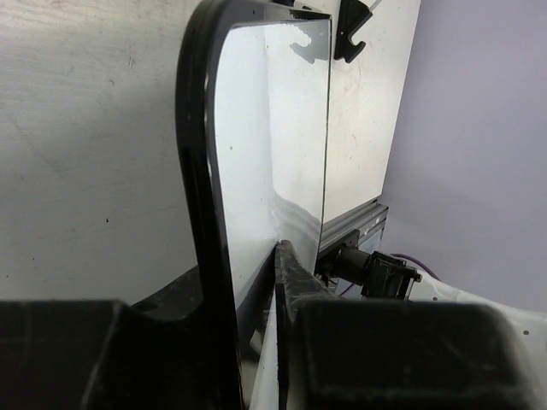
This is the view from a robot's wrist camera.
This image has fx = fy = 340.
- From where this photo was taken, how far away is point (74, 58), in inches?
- roughly 7.6 in
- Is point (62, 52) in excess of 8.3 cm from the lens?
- yes
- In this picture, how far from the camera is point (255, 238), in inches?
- roughly 4.8 in
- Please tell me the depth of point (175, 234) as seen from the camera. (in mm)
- roughly 297 mm
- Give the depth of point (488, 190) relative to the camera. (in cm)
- roughly 71.0 cm
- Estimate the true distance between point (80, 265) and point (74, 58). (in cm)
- roughly 13.4 cm
